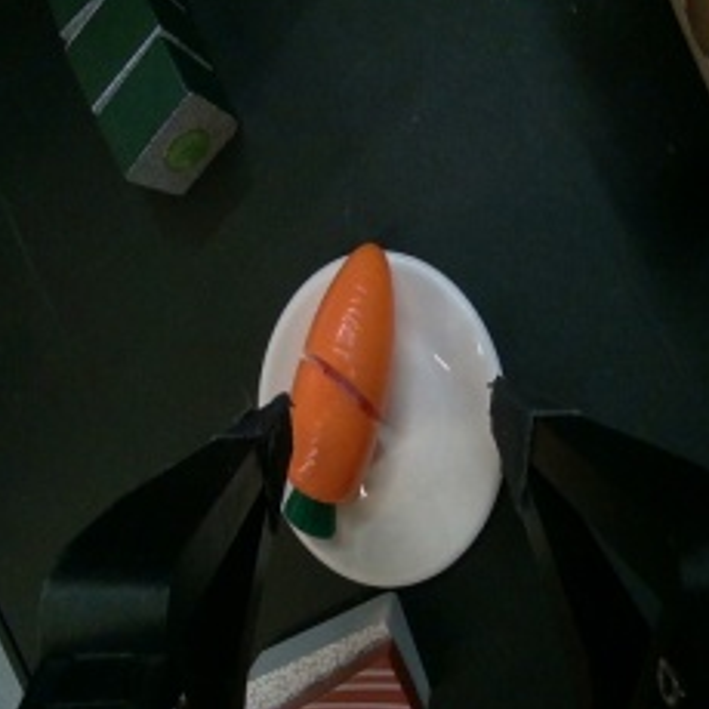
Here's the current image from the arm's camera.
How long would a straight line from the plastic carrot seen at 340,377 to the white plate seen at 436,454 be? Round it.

approximately 5 cm

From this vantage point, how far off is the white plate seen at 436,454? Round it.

approximately 20 cm

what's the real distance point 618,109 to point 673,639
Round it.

approximately 16 cm

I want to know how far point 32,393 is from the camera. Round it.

approximately 28 cm

